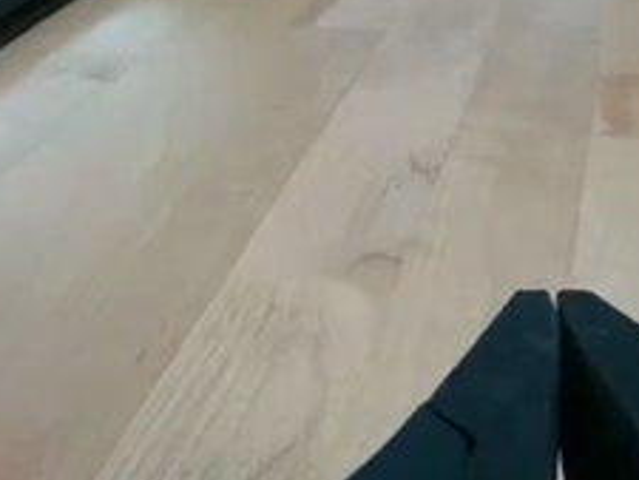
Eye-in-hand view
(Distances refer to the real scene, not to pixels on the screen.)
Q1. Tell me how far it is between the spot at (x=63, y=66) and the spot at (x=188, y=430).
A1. 21.6cm

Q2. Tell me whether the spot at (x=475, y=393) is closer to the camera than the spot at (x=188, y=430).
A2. yep

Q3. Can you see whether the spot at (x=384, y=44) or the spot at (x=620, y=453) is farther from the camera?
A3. the spot at (x=384, y=44)

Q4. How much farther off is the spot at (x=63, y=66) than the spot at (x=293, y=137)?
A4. 6.3cm

